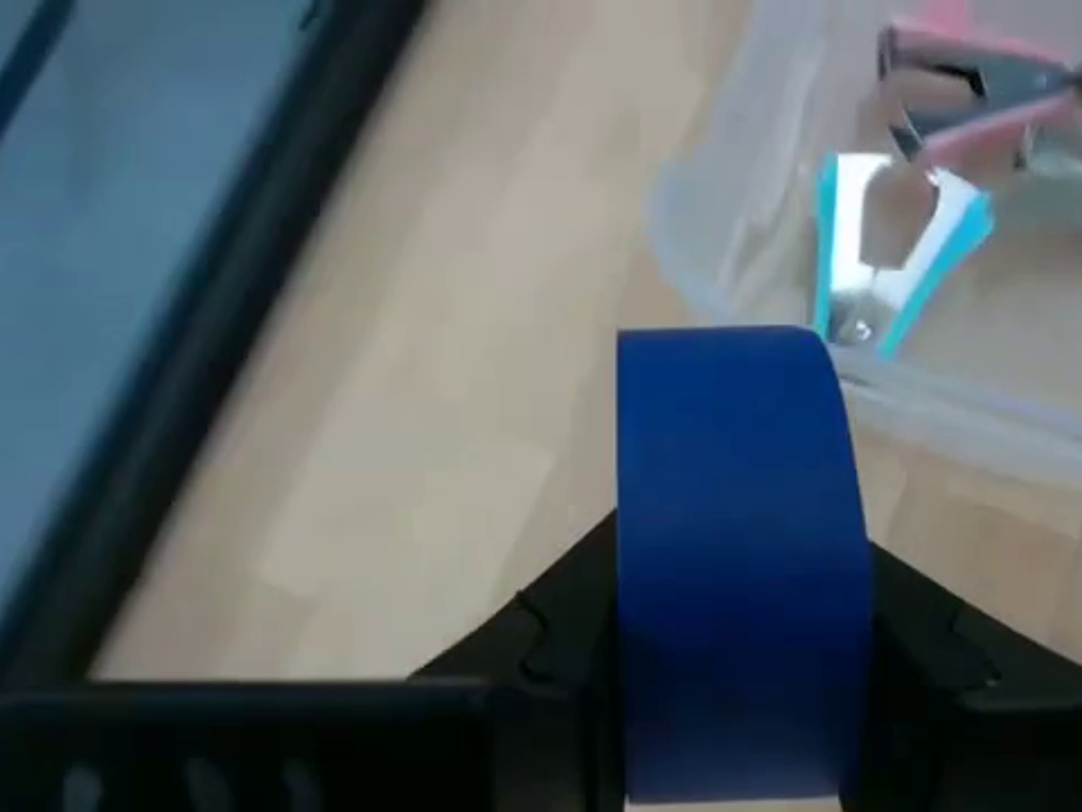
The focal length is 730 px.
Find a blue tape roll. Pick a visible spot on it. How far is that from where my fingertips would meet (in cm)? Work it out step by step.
Where the fingertips would meet: pixel (714, 540), depth ≈ 11.0 cm
Blue tape roll: pixel (735, 519), depth ≈ 7.4 cm
Ahead = object depth - fingertip depth = 7.4 - 11.0 = -3.6 cm
Right of the fingertips ≈ -0.1 cm
Down from the fingertips ≈ -0.8 cm
Straight-line distance = sqrt(ahead^2 + right^2 + down^2) = sqrt((-3.6)^2 + (-0.1)^2 + (-0.8)^2) = 3.7 cm
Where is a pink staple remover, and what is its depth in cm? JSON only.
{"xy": [979, 80], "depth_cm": 19.5}
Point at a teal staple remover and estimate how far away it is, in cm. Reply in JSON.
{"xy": [923, 256], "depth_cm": 18.9}
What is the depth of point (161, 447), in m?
0.21
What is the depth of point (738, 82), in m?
0.23
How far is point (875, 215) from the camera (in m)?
0.19
